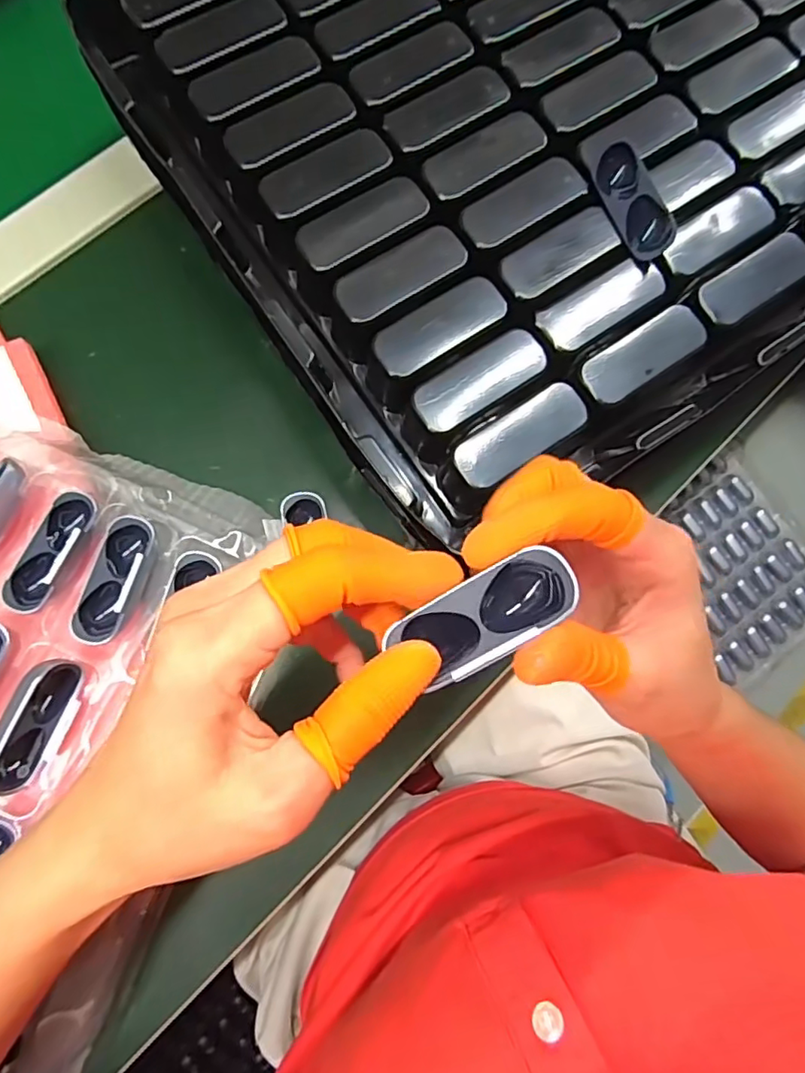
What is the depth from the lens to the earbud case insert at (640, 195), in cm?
27.0
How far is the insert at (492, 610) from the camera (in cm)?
17.0
